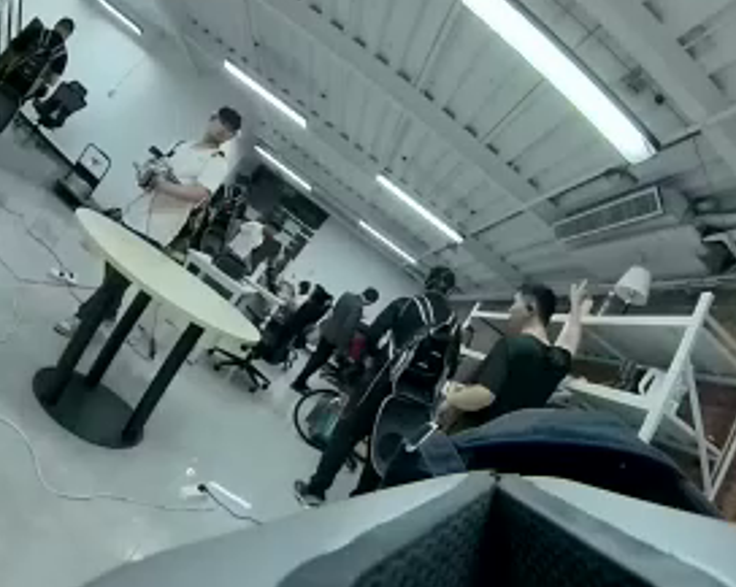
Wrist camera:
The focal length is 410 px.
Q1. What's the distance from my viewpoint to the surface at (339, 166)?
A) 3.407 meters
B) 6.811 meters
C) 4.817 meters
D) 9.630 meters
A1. C

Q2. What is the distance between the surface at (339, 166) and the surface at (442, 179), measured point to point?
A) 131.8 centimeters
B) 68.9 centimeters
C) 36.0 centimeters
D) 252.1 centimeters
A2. A

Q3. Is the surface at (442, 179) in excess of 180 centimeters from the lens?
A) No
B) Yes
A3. B

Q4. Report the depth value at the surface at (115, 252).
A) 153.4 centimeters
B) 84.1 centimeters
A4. A

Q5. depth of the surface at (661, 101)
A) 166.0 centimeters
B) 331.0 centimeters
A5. A

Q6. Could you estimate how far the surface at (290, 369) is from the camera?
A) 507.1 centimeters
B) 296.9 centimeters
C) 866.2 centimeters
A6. A

